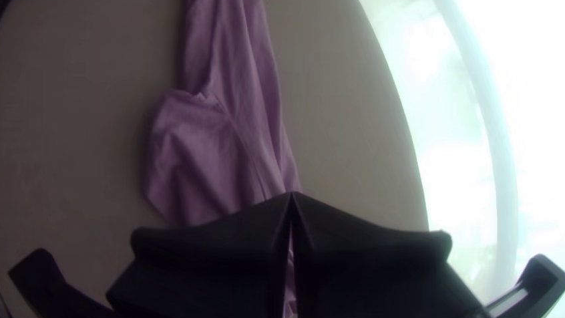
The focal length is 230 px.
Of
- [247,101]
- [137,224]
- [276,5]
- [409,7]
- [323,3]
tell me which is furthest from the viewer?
[409,7]

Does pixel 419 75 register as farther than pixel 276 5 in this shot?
Yes

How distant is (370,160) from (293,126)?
141mm

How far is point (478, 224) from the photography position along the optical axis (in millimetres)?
405

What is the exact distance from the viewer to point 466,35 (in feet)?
1.174

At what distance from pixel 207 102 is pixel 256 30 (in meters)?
0.131

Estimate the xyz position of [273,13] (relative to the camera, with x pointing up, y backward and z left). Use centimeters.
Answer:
(22.1, -29.9, 1.6)

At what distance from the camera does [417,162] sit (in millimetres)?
406

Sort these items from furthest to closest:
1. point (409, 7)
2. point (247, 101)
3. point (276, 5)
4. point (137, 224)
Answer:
point (409, 7) → point (276, 5) → point (247, 101) → point (137, 224)

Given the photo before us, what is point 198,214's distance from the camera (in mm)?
201

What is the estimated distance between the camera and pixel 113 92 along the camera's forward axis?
0.187 meters

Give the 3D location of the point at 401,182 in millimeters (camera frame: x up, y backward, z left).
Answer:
(-45, -370, -212)

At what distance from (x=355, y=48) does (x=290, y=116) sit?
216mm

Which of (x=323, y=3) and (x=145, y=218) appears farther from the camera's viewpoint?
(x=323, y=3)

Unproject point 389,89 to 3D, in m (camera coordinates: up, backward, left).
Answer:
(0.134, -0.401, -0.210)

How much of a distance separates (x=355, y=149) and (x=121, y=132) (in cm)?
30.4

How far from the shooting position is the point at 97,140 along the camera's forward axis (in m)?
0.175

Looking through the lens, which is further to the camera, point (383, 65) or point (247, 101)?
point (383, 65)

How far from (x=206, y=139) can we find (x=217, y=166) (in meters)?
0.028

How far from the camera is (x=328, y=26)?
0.351m

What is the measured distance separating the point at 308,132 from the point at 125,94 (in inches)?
8.90

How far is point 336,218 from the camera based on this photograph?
62mm

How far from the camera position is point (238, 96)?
22.9 centimetres
